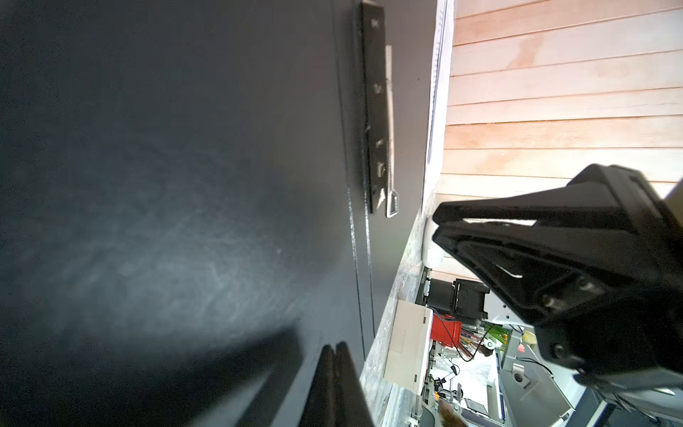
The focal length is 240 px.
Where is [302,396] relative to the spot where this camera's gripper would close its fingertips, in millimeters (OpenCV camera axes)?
(-13, 20, 8)

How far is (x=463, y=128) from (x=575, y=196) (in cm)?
67.6

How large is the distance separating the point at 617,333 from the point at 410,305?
18.5cm

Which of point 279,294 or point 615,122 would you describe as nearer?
point 279,294

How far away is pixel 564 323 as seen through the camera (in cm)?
13.0

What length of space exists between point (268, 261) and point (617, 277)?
0.487ft

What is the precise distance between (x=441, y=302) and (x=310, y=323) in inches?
21.73

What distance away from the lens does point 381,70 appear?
4.02 inches

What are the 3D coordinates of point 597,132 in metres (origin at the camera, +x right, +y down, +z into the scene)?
(0.648, -0.201, 0.588)

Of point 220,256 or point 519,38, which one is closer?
point 220,256

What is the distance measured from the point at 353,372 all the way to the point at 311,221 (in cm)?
4.9

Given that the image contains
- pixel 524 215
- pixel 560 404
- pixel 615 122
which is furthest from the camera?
pixel 560 404

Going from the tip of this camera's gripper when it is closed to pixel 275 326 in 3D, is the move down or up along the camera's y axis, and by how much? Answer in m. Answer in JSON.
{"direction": "up", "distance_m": 0.018}

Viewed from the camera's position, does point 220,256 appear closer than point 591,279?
Yes

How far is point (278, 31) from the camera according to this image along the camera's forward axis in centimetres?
5.6

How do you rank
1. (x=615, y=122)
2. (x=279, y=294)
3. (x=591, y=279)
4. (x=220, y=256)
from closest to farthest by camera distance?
(x=220, y=256)
(x=279, y=294)
(x=591, y=279)
(x=615, y=122)

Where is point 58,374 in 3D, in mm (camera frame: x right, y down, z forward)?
(-39, 21, 34)

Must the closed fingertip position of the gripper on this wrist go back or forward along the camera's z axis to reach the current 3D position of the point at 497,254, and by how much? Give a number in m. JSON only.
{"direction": "forward", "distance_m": 0.047}

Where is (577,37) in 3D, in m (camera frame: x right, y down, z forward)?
(0.552, -0.387, 0.543)

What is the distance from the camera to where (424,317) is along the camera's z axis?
283 mm

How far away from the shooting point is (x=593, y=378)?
12.1 centimetres

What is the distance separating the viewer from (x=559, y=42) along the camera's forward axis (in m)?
0.558

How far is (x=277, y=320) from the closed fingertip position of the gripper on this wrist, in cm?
3.1

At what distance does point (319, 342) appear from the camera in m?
0.109

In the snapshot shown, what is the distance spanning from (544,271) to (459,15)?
0.737 m

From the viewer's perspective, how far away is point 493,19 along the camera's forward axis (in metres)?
0.589

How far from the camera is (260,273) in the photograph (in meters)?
0.069
